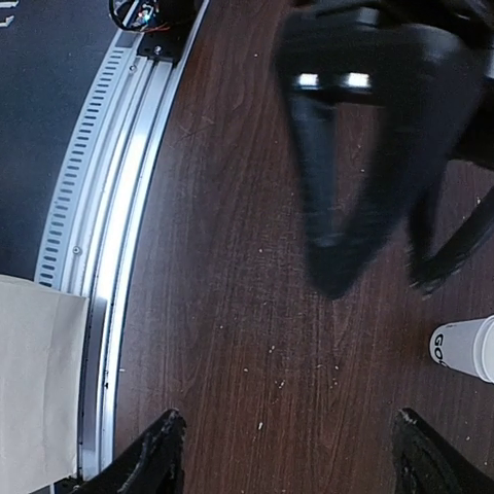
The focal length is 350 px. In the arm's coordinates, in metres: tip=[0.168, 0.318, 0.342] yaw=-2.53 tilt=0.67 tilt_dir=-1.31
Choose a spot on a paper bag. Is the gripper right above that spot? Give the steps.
Paper bag: pixel (15, 329)
Where the gripper would land: (215, 346)
Error right in the image ≈ -0.189 m
Error up in the image ≈ 0.014 m
Image right, in the arm's axes = (cos(yaw), sin(yaw)) = (cos(-2.53), sin(-2.53)) = (-0.819, -0.574)
Image up, in the arm's axes = (-sin(yaw), cos(yaw)) = (0.574, -0.819)
Move = error right × image right + error up × image up = -0.189 × (-0.819, -0.574) + 0.014 × (0.574, -0.819) = (0.163, 0.097) m
New position = tip + move = (0.168, 0.318) + (0.163, 0.097) = (0.331, 0.415) m
Distance to move = √(0.163² + 0.097²) = 0.190 m
Lined up (within 0.02 m)? 0.190 ≥ 0.02, so no
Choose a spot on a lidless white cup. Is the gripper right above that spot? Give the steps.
Lidless white cup: pixel (485, 349)
Where the gripper would land: (215, 346)
Error right in the image ≈ 0.302 m
Error up in the image ≈ -0.017 m
Image right, in the arm's axes = (cos(yaw), sin(yaw)) = (cos(-2.53), sin(-2.53)) = (-0.819, -0.574)
Image up, in the arm's axes = (-sin(yaw), cos(yaw)) = (0.574, -0.819)
Move = error right × image right + error up × image up = 0.302 × (-0.819, -0.574) + (-0.017) × (0.574, -0.819) = (-0.257, -0.159) m
New position = tip + move = (0.168, 0.318) + (-0.257, -0.159) = (-0.089, 0.159) m
Distance to move = √((-0.257)² + (-0.159)²) = 0.302 m
Lined up (within 0.02 m)? 0.302 ≥ 0.02, so no
